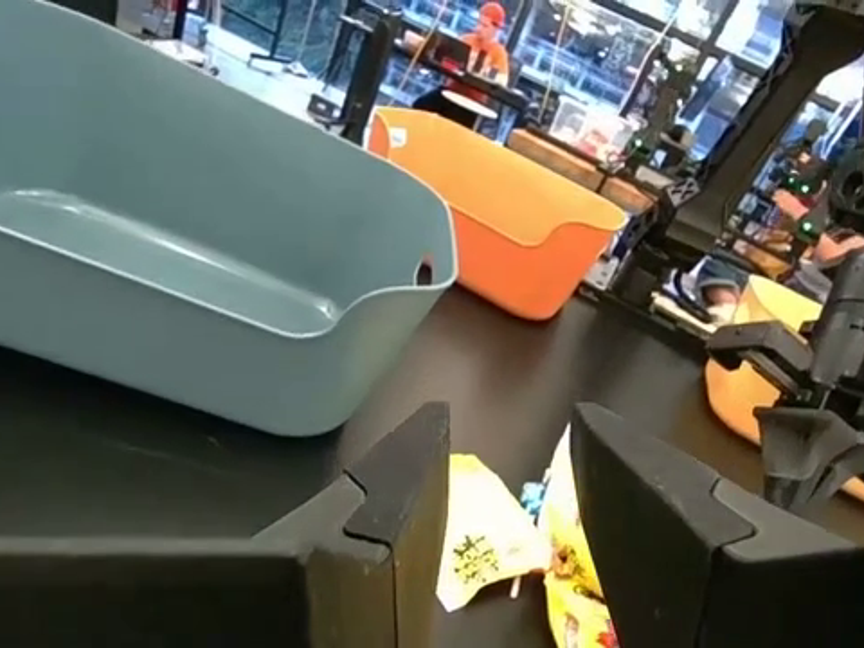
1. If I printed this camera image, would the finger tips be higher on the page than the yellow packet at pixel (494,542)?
Yes.
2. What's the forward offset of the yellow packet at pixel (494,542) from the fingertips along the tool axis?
That'd be 5.6 in.
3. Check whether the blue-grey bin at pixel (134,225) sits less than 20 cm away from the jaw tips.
no
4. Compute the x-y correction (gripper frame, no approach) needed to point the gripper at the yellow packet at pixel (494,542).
Shift 0.3 in to the right and 5.7 in down.
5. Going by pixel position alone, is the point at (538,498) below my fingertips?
Yes.
